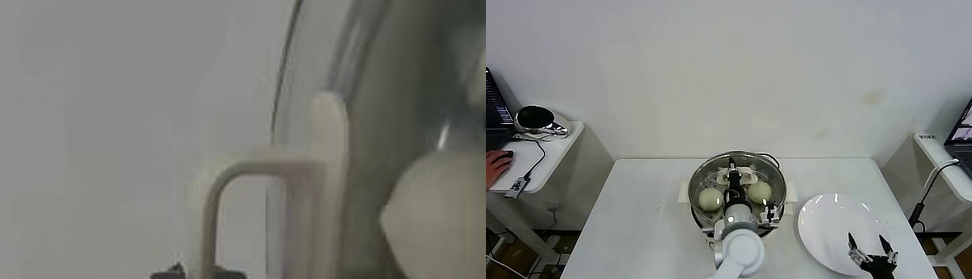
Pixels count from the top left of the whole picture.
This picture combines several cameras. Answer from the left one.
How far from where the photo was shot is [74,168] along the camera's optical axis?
19.43 inches

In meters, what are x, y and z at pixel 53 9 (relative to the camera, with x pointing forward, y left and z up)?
(0.452, 0.161, 0.111)

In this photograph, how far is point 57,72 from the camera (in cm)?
46.6

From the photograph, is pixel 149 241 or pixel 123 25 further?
pixel 149 241

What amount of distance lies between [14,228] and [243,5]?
0.29m

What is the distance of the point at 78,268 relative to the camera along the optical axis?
0.52 meters

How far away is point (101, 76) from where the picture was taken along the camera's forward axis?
0.48m

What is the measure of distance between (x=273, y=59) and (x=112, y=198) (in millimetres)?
197

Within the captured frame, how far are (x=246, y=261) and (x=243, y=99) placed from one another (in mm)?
162

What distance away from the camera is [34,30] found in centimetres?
45.2

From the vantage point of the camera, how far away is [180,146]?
51.1cm

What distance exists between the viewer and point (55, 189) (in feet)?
1.62

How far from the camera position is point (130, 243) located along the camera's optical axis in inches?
20.52

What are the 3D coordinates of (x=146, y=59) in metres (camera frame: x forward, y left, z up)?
(0.485, 0.087, 0.072)

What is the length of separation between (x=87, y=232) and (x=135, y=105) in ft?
0.43

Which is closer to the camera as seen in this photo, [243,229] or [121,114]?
[121,114]

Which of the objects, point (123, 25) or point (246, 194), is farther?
point (246, 194)

